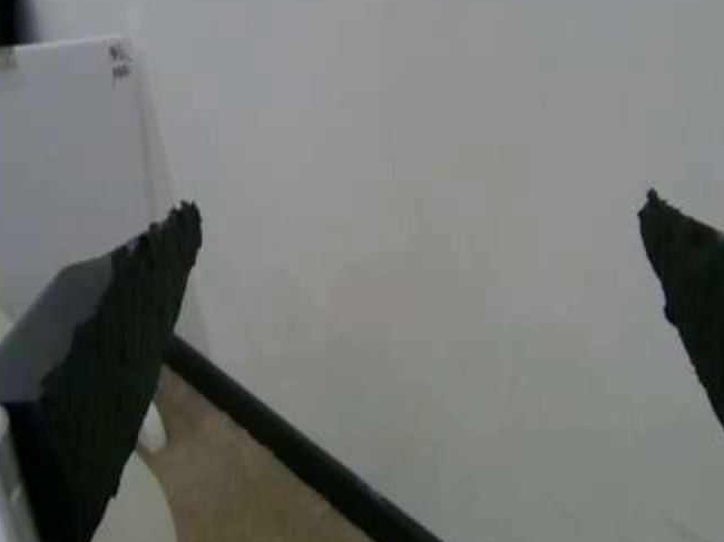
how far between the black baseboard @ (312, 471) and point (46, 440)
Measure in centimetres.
About 69.0 cm.

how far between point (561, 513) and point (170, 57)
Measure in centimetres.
About 63.3 cm.

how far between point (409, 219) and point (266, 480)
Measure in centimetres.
About 37.8 cm.

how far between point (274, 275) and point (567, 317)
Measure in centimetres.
About 38.4 cm.

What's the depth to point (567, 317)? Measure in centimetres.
About 44.1 cm.

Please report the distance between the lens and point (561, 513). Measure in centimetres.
About 49.4 cm.

